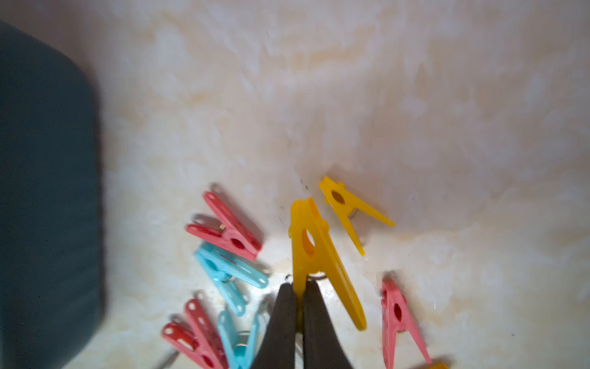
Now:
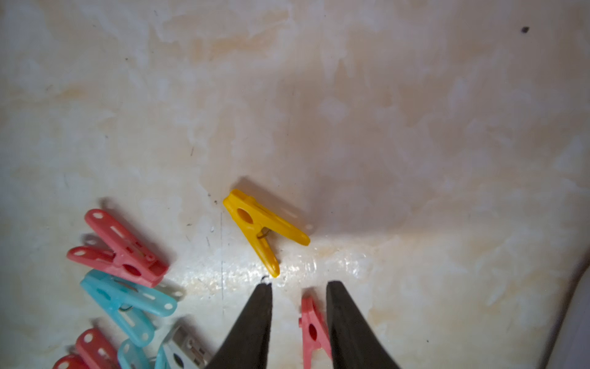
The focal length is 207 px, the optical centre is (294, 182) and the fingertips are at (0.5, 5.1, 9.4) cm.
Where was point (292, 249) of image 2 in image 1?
[375, 232]
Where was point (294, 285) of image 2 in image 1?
[374, 268]
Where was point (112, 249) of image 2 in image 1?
[221, 225]
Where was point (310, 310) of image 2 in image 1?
[395, 290]
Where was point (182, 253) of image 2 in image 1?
[274, 233]
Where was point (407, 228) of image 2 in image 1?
[487, 216]
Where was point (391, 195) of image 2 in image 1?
[470, 183]
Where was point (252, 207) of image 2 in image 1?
[344, 189]
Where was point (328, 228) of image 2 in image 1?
[409, 213]
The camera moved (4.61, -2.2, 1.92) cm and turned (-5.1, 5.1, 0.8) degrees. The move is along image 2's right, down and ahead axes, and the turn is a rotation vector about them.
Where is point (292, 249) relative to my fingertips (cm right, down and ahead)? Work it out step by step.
Match in image 1: (375, 232)
Lens distortion: small
Without the rotation = (375, 232) rotated by (5.1, -5.1, -0.8) degrees = (354, 211)
Parallax in x = 354 - 292 = 62 px
Pixels from centre = 354 - 294 = 60 px
Depth = (focal length * move right - pixels from centre * move ahead) / parallax = (207 * 4.61 - 60 * 1.92) / 62 = (954.27 - 115.2) / 62 = 839.07 / 62 = 13.5 cm
Right of the camera ~ -0.2 cm
Down from the camera ~ 4.1 cm
From the fingertips = (right, down, depth) - fingertips = (-0.2, 4.1, 13.5) - (0.5, 5.1, 9.4) = (-0.7, -1.0, 4.1) cm
Between the fingers? no
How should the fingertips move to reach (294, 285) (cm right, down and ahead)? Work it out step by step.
Match in image 1: (374, 268)
Lens distortion: small
Without the rotation = (374, 268) rotated by (5.1, -5.1, -0.8) degrees = (352, 244)
Parallax in x = 352 - 294 = 58 px
Pixels from centre = 352 - 294 = 58 px
Depth = (focal length * move right - pixels from centre * move ahead) / parallax = (207 * 4.61 - 58 * 1.92) / 58 = (954.27 - 111.36) / 58 = 842.91 / 58 = 14.5 cm
Right of the camera ~ -0.1 cm
Down from the camera ~ 6.7 cm
From the fingertips = (right, down, depth) - fingertips = (-0.1, 6.7, 14.5) - (0.5, 5.1, 9.4) = (-0.6, 1.6, 5.1) cm
Between the fingers? no
